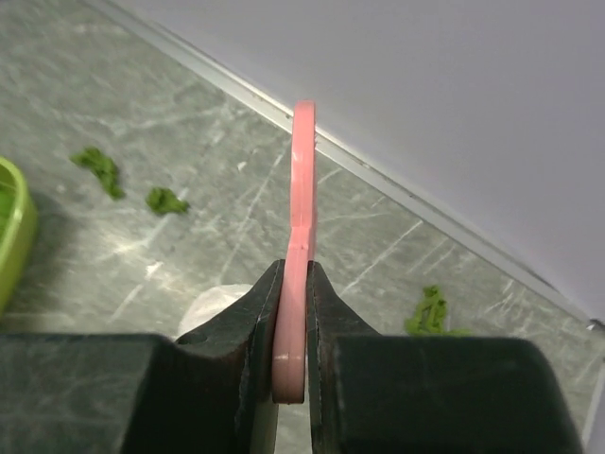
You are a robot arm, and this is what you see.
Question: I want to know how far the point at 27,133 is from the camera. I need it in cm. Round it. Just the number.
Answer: 54

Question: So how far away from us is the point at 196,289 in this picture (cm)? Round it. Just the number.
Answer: 49

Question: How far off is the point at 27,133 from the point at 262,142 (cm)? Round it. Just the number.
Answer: 34

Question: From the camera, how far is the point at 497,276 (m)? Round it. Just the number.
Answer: 0.56

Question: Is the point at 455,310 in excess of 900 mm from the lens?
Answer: no

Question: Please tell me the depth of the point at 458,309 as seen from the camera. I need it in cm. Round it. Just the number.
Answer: 53

